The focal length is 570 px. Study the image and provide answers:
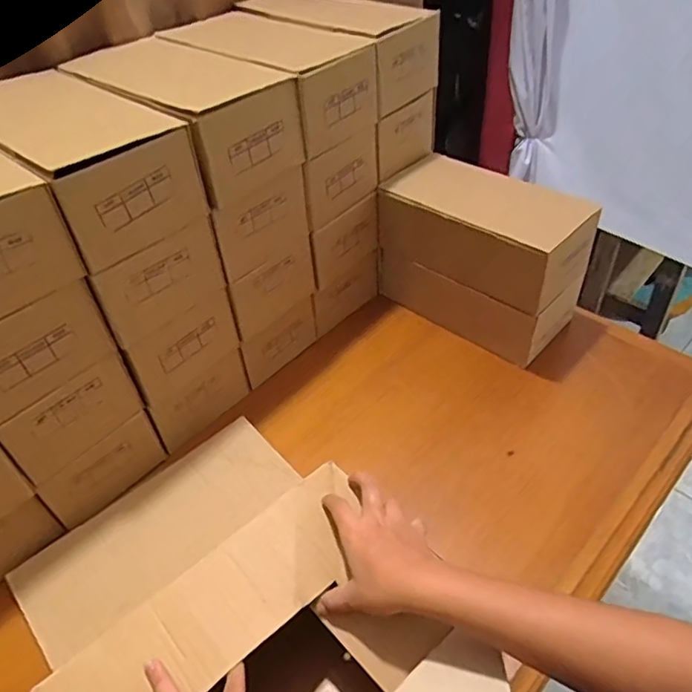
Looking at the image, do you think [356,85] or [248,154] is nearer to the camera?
[248,154]

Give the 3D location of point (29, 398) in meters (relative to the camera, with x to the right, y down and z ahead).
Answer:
(-0.306, 0.051, 0.553)

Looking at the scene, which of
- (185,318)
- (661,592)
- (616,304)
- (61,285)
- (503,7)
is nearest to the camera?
(61,285)

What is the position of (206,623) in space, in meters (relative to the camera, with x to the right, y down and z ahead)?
(-0.119, 0.235, 0.485)

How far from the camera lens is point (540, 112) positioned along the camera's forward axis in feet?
3.521

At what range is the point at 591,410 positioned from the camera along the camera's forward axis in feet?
2.461

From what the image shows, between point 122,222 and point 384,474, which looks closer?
point 122,222

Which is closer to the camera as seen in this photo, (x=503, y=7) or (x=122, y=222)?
(x=122, y=222)

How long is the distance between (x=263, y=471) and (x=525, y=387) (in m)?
0.370

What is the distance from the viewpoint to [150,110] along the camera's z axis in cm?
54.7

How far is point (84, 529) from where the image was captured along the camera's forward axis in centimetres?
67.7

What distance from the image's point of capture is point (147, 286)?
1.930ft

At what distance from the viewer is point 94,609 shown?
2.003 ft

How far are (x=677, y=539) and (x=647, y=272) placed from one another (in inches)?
32.66

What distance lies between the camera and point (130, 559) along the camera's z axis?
650 millimetres

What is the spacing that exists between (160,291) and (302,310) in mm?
254

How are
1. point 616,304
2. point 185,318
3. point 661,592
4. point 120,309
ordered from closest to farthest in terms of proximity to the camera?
point 120,309 < point 185,318 < point 661,592 < point 616,304

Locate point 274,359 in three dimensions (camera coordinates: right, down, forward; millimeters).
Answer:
(-102, 20, 814)

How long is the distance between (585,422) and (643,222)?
0.561 m

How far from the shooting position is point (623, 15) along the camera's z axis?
3.225ft

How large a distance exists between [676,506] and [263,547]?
4.263 ft

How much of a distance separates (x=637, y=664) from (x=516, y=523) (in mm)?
280

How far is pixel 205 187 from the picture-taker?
58.3cm
